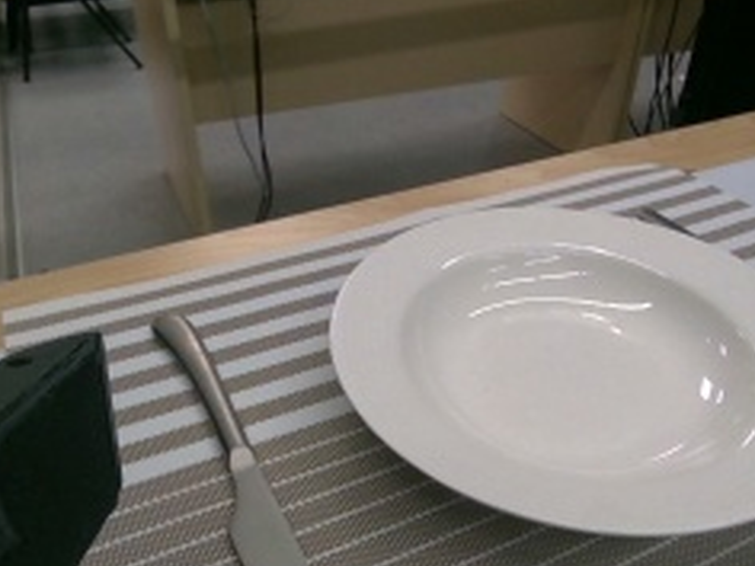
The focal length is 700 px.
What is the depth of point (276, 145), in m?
2.304
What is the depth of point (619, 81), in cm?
192.1
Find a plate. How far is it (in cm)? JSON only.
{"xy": [577, 359], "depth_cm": 32.7}
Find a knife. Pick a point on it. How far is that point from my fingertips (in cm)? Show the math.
Where the fingertips would meet: pixel (445, 358), depth ≈ 11.2 cm
Knife: pixel (267, 529), depth ≈ 25.7 cm
Forward = object depth - fingertip depth = 25.7 - 11.2 = 14.5 cm
Right of the fingertips ≈ -5.3 cm
Down from the fingertips ≈ 6.6 cm
Distance = √(forward² + right² + down²) = √(14.5² + (-5.3)² + 6.6²) = 16.8 cm
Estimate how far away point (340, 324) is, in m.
0.299
